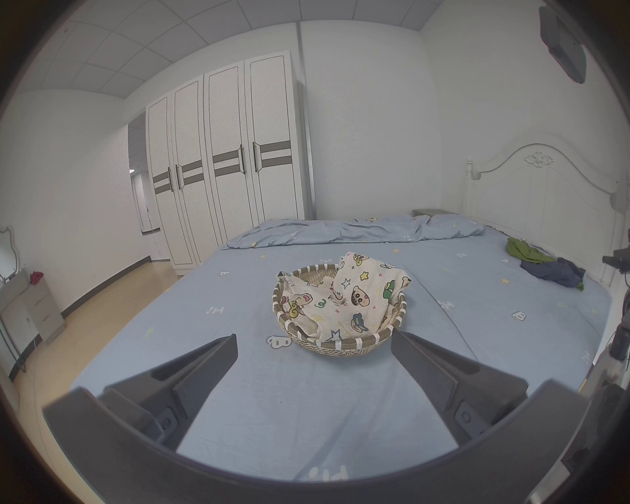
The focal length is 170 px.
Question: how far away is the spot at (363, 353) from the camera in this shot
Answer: Estimated at 23.7 centimetres.

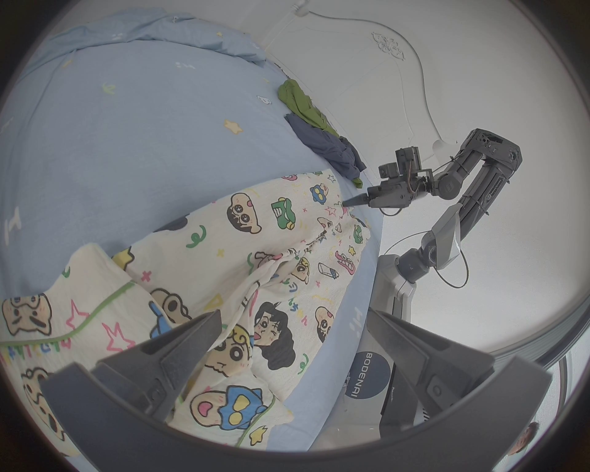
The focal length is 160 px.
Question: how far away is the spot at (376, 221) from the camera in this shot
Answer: Estimated at 57.3 centimetres.

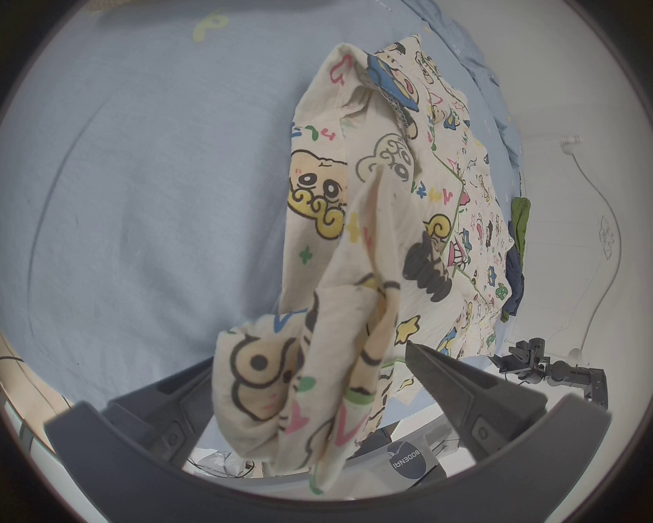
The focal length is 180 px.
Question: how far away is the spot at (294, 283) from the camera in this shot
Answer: Estimated at 8.8 centimetres.

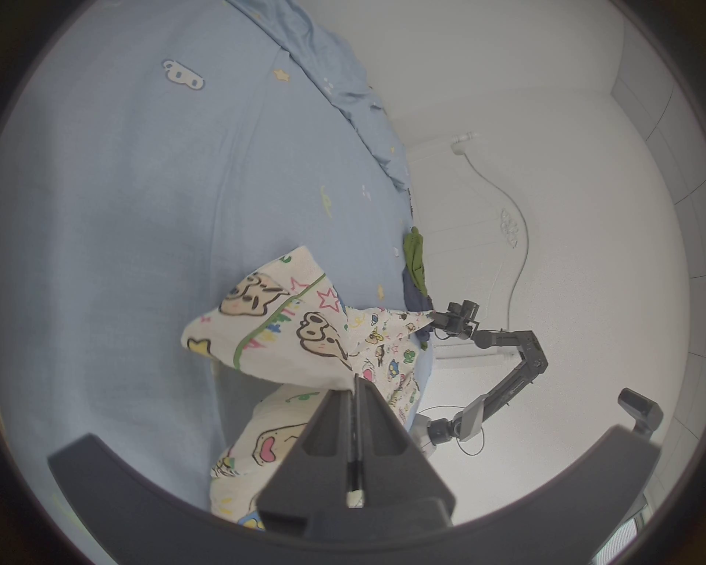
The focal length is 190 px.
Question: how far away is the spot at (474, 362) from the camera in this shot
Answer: Estimated at 90.1 centimetres.

